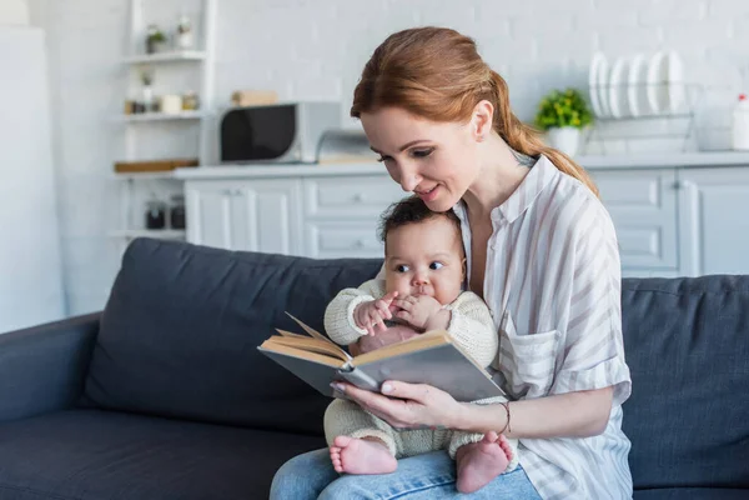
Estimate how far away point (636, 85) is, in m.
4.172
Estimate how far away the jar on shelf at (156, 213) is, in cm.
543.8
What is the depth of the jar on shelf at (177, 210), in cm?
537.1
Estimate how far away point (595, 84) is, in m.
4.250
